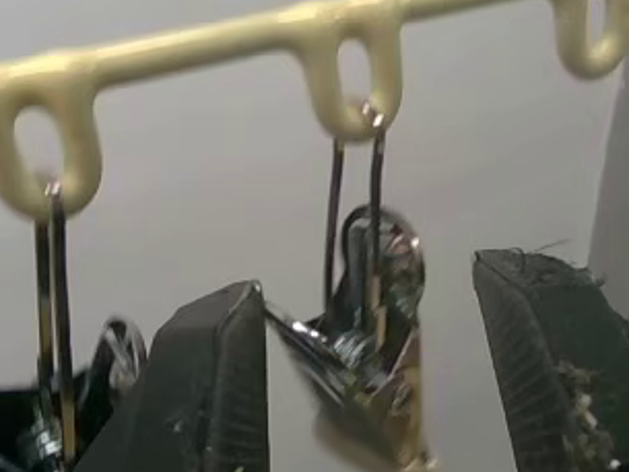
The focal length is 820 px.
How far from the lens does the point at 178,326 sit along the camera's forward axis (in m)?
0.092

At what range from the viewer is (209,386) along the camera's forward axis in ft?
0.255

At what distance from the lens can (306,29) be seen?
4.75 inches

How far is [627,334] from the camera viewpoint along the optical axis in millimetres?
78

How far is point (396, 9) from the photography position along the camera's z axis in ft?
0.415

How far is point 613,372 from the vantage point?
7.4cm

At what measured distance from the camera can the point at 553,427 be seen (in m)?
0.074

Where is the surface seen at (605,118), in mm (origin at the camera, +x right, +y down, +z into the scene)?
(341, -137, 959)

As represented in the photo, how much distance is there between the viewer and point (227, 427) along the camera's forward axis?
7.6cm

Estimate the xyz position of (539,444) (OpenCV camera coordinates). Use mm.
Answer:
(22, 20, 78)

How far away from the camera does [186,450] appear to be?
7.0 cm

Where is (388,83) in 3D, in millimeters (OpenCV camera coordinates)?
(12, -25, 132)
